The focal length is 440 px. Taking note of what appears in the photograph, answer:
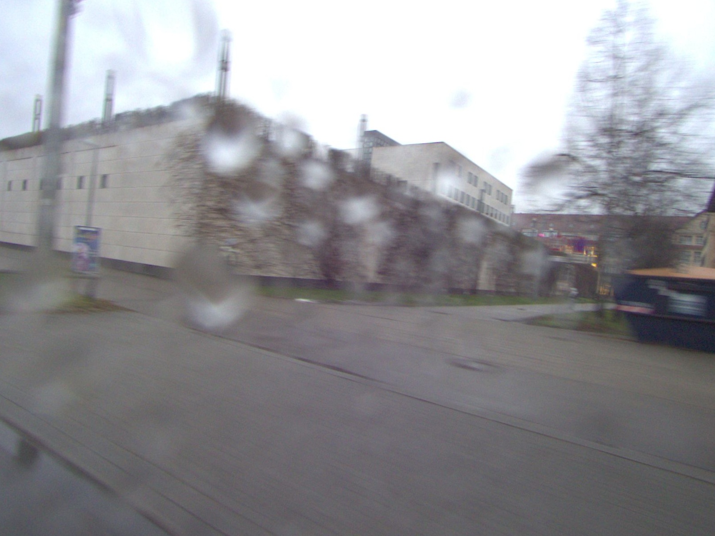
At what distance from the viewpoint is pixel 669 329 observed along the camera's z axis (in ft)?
37.2

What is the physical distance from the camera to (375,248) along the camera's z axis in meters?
24.9

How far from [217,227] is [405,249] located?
545 inches

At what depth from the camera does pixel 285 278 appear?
19505mm

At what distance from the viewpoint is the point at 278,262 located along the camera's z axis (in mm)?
19098

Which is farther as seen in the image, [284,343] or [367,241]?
[367,241]

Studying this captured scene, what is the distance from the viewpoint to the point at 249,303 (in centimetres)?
1187

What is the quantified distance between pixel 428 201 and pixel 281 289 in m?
16.3

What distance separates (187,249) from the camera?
16.3m

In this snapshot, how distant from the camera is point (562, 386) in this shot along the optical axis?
223 inches

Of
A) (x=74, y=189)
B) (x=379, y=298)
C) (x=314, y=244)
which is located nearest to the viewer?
(x=379, y=298)

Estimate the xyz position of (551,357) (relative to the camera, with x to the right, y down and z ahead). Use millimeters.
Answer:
(3394, 1502, 7572)

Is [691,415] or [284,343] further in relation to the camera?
[284,343]

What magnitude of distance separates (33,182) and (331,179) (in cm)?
1733

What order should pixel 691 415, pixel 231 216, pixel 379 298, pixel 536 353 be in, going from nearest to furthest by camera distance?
1. pixel 691 415
2. pixel 536 353
3. pixel 231 216
4. pixel 379 298

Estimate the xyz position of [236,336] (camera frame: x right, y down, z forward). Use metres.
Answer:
(-1.96, 1.07, 7.17)

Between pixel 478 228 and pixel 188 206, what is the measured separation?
86.9 feet

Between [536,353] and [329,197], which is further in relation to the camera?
[329,197]

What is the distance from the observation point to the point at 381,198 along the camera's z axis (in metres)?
25.1

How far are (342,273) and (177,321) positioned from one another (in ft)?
49.1

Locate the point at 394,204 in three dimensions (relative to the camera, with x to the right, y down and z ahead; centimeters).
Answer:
(222, -360, 2622)

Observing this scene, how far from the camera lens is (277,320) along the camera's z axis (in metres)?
9.14

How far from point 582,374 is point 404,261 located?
21.2 m
